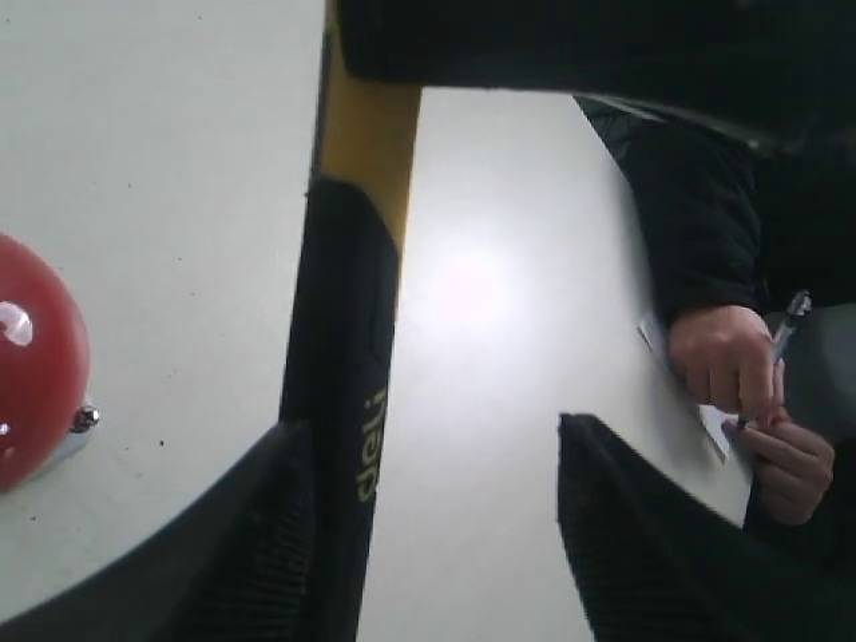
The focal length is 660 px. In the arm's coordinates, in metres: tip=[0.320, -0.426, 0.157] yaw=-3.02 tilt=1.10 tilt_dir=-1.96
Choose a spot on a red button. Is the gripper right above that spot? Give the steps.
Red button: pixel (43, 331)
Where the gripper would land: (81, 568)
Offset right in the image: about -0.045 m
Offset up in the image: about 0.052 m
Image right, in the arm's axes = (cos(yaw), sin(yaw)) = (cos(-3.02), sin(-3.02)) = (-0.993, -0.121)
Image up, in the arm's axes = (-sin(yaw), cos(yaw)) = (0.121, -0.993)
Move = offset right * image right + offset up * image up = -0.045 * (-0.993, -0.121) + 0.052 * (0.121, -0.993) = (0.051, -0.046) m
Goal = tip + move = (0.320, -0.426) + (0.051, -0.046) = (0.371, -0.472) m
Length of the move = sqrt(0.051^2 + (-0.046)^2) = 0.069 m
Lined up (within 0.02 m)? 0.069 >= 0.02, so no
